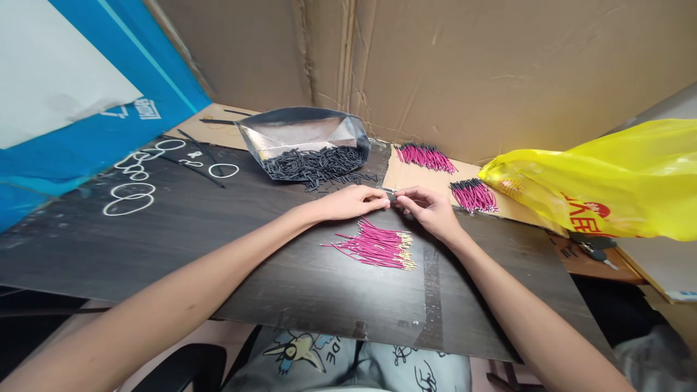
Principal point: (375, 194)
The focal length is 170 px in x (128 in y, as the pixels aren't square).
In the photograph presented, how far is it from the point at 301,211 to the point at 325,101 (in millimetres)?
387

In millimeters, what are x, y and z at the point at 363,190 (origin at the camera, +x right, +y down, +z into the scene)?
(-19, -8, 274)

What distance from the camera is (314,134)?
0.359 meters

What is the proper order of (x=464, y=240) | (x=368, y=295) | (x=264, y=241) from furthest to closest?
(x=464, y=240) > (x=368, y=295) > (x=264, y=241)

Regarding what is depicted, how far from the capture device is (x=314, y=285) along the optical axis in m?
0.227

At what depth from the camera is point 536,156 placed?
1.178 ft

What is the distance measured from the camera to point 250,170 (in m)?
0.343

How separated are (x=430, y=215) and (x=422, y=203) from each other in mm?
65

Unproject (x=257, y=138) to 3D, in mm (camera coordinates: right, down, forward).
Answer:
(-214, -134, 311)

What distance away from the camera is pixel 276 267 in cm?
23.5

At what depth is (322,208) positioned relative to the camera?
0.769ft

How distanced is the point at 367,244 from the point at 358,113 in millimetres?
411

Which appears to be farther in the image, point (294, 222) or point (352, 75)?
point (352, 75)

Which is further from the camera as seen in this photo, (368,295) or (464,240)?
(464,240)

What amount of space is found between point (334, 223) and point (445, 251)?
0.204 meters

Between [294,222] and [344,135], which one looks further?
[344,135]

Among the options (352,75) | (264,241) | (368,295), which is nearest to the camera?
(264,241)

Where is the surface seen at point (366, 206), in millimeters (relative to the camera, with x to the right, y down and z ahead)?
(-15, 24, 267)

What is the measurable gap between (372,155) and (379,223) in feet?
0.790

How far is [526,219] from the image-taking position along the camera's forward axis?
1.242 ft

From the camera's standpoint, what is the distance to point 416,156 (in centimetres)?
44.1

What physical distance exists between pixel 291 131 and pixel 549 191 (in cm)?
55.7

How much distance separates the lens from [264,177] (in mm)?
337
